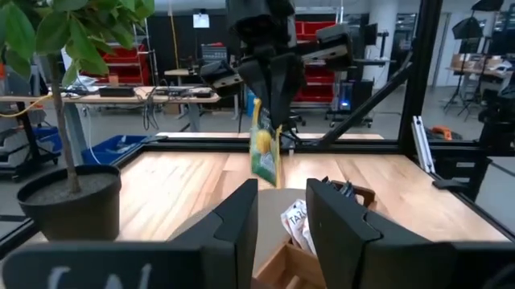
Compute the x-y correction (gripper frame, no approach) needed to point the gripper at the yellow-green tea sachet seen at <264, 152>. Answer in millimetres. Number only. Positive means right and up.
(-6, -36)
